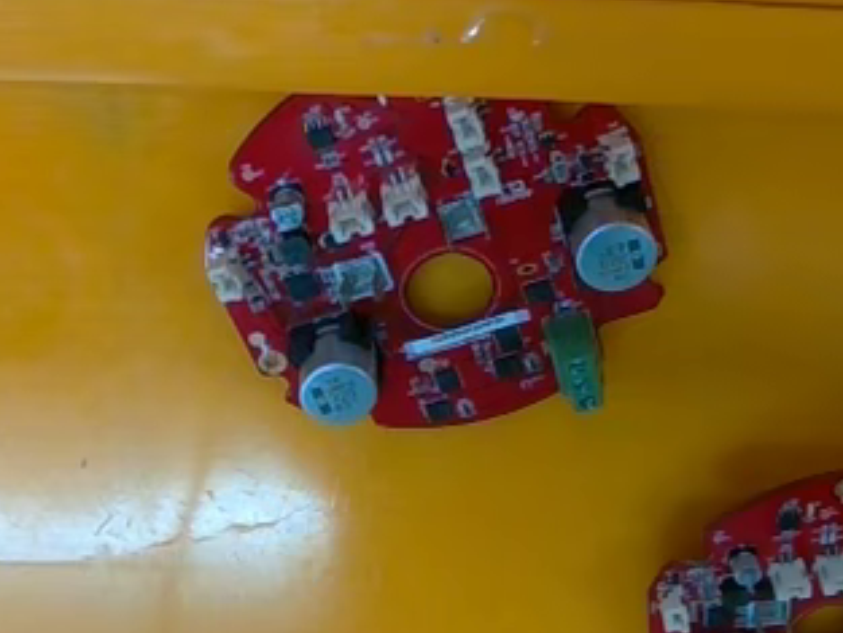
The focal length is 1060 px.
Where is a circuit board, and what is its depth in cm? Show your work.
Position in the image: (343, 214)
Endpoints: (206, 262), (655, 262)
Size in pixels = 655 - 206 = 449 px
Actual size ~ 9.0 cm
Distance from the camera = focal length * actual size / size in pixels = 1060 * 9.0 / 449 = 21.2 cm
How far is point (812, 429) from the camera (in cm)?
25.1
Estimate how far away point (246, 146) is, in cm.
20.5
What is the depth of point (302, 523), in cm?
25.4
